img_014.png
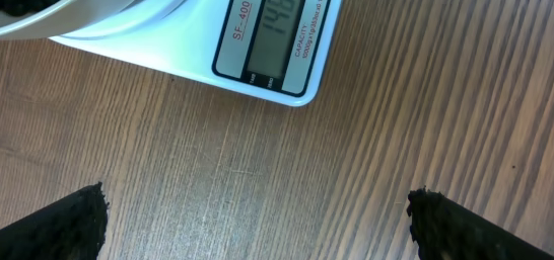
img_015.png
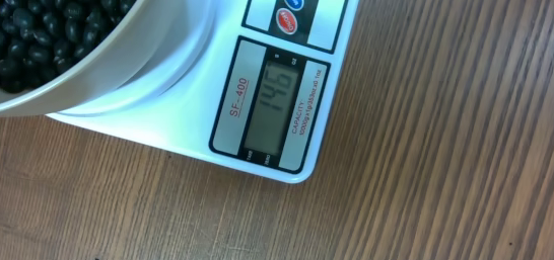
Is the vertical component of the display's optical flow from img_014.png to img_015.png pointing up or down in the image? down
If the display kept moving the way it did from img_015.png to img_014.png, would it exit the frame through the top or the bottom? the top
